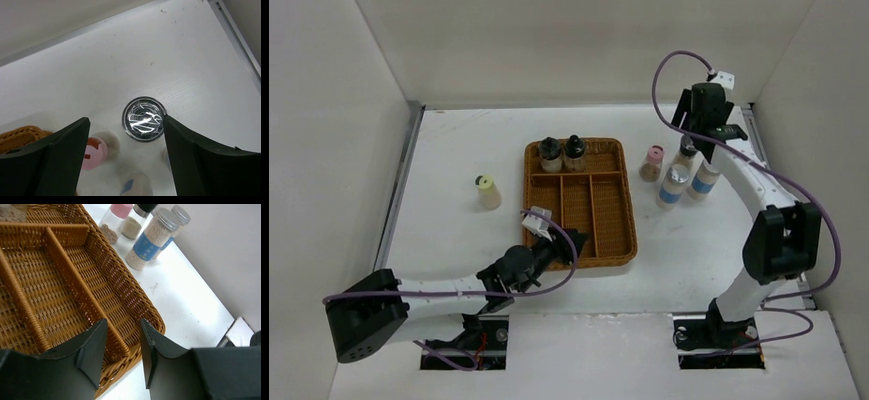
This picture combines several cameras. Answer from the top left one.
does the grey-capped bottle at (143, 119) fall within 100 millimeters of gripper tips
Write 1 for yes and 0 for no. 1
